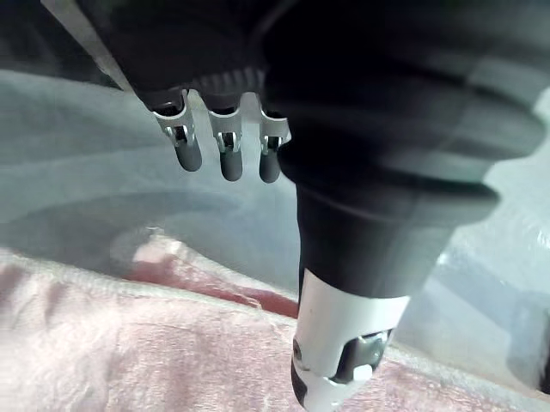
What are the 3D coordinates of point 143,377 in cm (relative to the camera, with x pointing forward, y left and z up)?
(13.3, 7.2, -8.5)

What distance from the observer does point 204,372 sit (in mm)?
138

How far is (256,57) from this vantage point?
6.5cm

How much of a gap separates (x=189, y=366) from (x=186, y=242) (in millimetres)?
74

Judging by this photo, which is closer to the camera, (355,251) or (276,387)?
(355,251)

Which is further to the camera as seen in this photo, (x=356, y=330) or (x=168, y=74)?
(x=168, y=74)

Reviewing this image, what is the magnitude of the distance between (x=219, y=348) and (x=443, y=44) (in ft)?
0.511

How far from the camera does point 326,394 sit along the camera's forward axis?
8.4 centimetres

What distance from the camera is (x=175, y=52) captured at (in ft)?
0.263

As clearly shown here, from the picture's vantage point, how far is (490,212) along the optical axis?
61mm

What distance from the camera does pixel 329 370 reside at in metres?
0.077

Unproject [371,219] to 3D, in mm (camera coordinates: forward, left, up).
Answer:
(55, -19, -1)

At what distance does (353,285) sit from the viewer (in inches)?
2.50

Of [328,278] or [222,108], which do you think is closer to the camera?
[328,278]

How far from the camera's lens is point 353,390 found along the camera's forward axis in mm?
84
